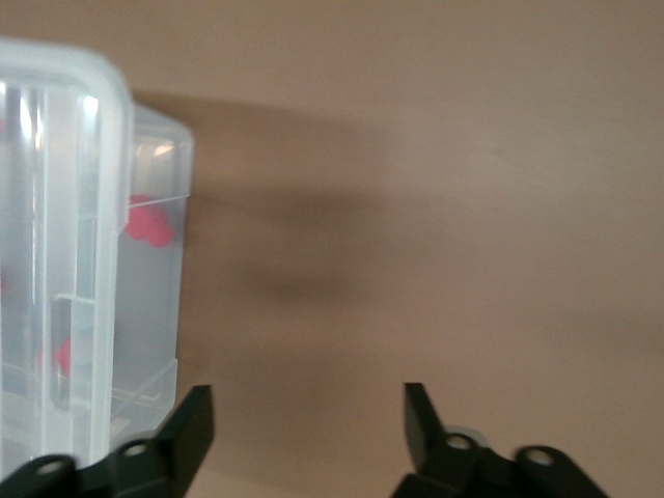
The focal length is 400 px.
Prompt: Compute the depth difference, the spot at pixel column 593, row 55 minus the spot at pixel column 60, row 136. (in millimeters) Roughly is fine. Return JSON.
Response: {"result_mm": 88}

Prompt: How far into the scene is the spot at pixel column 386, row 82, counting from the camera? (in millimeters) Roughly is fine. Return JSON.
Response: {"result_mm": 379}

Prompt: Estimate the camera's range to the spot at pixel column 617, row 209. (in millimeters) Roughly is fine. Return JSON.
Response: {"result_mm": 360}

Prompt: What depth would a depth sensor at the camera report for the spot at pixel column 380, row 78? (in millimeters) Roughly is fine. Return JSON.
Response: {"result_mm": 380}

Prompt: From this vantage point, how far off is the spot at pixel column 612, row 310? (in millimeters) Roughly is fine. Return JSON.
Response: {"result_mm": 375}

